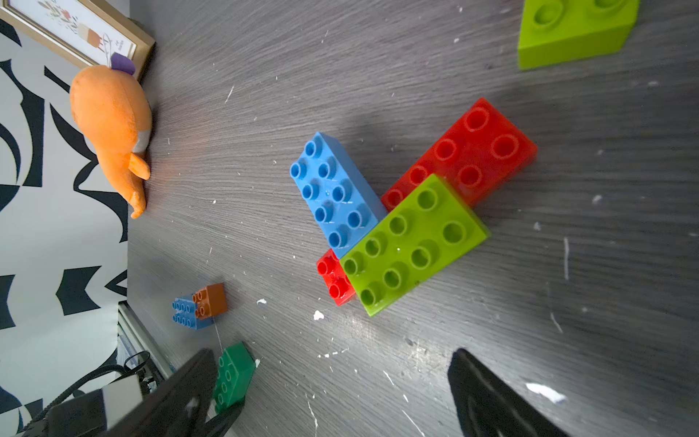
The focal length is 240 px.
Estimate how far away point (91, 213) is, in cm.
57.9
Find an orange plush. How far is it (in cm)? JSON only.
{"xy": [110, 108], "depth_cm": 37.6}
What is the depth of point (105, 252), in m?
0.611
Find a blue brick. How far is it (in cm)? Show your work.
Position in the image: (346, 205)
Opposite edges: (310, 208), (360, 173)
Span in the image = sqrt((360 - 310)^2 + (208 - 173)^2) = 61 px
True span: about 3.6 cm
Distance = focal length * true span / span in the image = 240 * 3.6 / 61 = 14.2 cm
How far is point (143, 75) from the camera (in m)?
0.495
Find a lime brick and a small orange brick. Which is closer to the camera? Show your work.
Lime brick: at (433, 228), depth: about 10.1 cm
Small orange brick: at (209, 298), depth: about 28.0 cm
Comparison: 10.1 < 28.0
Answer: lime brick
